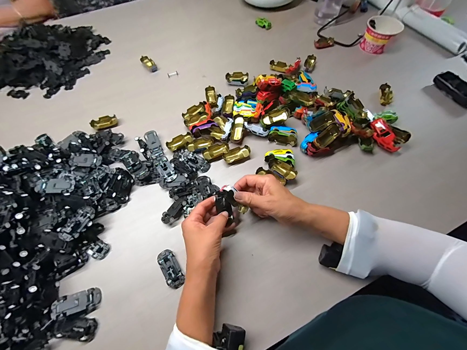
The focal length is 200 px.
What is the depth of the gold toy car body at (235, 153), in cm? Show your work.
Edges: (223, 159), (250, 149)
Physical size ~ 6.5 cm
Size in pixels = sqrt((250 - 223)**2 + (159 - 149)**2) = 29 px
Depth = focal length * physical size / size in pixels = 200 * 6.5 / 29 = 44.8 cm
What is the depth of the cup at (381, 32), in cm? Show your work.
Edges: (394, 17), (363, 50)
Physical size ~ 14.0 cm
Size in pixels = sqrt((394 - 363)**2 + (50 - 17)**2) = 45 px
Depth = focal length * physical size / size in pixels = 200 * 14.0 / 45 = 62.2 cm
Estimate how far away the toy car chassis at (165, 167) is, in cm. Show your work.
Edges: (157, 157), (171, 181)
Physical size ~ 6.2 cm
Size in pixels = sqrt((171 - 157)**2 + (181 - 157)**2) = 28 px
Depth = focal length * physical size / size in pixels = 200 * 6.2 / 28 = 44.3 cm
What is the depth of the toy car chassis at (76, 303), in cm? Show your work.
Edges: (51, 312), (102, 297)
Physical size ~ 8.8 cm
Size in pixels = sqrt((102 - 51)**2 + (312 - 297)**2) = 53 px
Depth = focal length * physical size / size in pixels = 200 * 8.8 / 53 = 33.2 cm
